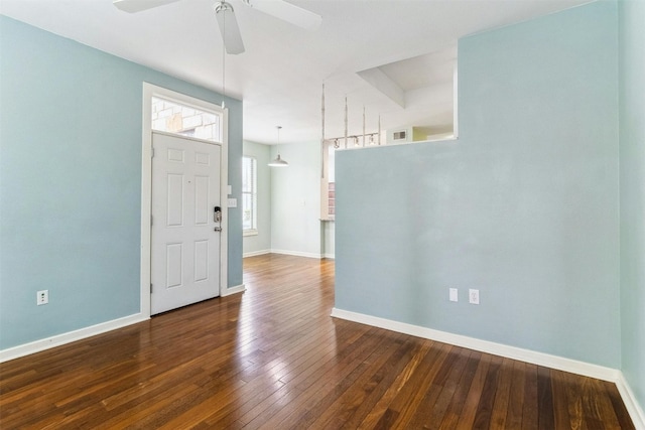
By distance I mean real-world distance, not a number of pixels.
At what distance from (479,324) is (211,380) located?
7.10 feet

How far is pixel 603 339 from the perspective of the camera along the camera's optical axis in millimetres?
2191

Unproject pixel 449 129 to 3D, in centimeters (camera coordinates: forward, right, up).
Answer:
(583, 240, 161)

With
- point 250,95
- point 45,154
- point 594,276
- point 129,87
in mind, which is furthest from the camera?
point 250,95

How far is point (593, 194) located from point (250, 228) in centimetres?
632

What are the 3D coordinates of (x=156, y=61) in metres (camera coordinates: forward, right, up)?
(3.13, -1.67, 1.55)

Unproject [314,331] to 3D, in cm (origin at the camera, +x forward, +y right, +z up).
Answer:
(300, -7, -113)

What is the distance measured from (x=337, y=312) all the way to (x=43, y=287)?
8.76 ft

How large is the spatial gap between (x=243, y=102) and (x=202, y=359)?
336 cm

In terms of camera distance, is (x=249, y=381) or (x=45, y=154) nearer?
(x=249, y=381)

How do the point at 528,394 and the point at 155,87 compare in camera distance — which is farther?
the point at 155,87

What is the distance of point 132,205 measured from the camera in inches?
125

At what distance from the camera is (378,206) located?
315 centimetres

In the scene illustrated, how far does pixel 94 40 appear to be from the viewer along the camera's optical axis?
9.02ft

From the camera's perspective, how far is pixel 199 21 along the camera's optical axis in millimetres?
2432

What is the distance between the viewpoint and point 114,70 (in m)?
3.02

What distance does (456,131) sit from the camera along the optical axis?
274 cm

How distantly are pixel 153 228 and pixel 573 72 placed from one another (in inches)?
159

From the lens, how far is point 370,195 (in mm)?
3199

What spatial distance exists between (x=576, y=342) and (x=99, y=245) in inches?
161

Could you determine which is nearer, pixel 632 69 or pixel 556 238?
pixel 632 69

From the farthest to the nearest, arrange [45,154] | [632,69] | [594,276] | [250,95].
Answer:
[250,95] → [45,154] → [594,276] → [632,69]

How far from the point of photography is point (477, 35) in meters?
2.62
